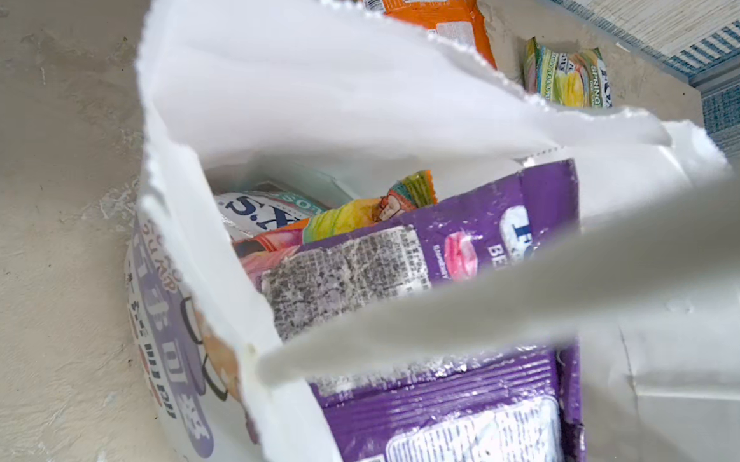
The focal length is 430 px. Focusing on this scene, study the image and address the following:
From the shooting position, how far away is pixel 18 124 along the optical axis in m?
0.27

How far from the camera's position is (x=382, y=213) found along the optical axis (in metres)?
0.17

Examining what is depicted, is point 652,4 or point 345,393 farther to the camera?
point 652,4

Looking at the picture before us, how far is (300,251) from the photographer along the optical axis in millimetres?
153

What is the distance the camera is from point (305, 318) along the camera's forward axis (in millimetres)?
145

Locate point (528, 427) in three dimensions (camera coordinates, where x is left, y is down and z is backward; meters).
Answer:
(-0.055, 0.065, -0.151)

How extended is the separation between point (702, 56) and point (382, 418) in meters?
0.91

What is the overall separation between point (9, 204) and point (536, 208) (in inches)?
12.17

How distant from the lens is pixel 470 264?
15.4 centimetres

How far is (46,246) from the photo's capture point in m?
0.26

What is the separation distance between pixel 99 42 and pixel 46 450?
0.27 meters

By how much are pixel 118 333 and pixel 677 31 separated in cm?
86.8

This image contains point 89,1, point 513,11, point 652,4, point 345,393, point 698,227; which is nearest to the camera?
point 698,227

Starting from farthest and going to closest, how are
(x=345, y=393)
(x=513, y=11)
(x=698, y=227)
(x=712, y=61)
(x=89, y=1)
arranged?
(x=712, y=61) > (x=513, y=11) > (x=89, y=1) > (x=345, y=393) > (x=698, y=227)

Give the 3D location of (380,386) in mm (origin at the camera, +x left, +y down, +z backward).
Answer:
(-3, 50, -145)

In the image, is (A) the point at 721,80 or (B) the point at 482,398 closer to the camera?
(B) the point at 482,398

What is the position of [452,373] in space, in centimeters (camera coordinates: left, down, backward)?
(-2.7, 4.6, -14.8)

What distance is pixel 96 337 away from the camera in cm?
26.6

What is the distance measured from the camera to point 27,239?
258 millimetres

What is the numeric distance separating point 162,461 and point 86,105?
242 millimetres

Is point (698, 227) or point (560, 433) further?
point (560, 433)

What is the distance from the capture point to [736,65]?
2.613ft

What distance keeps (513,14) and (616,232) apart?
0.59 m
